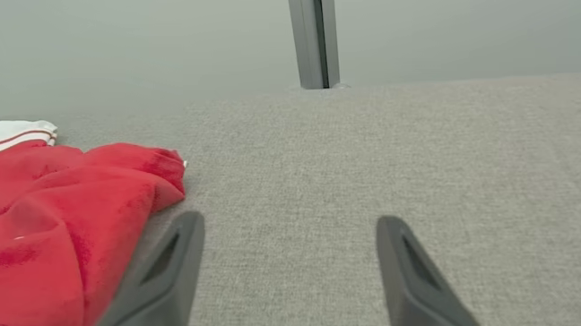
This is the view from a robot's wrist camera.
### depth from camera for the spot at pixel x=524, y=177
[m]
roughly 0.244m

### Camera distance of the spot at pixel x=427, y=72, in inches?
roughly 26.5in

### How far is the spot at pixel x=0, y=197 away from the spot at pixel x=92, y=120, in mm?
roughly 148mm

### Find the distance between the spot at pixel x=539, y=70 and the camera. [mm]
roughly 639mm

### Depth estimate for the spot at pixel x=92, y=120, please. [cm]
roughly 41.7cm

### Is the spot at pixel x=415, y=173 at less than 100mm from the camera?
no

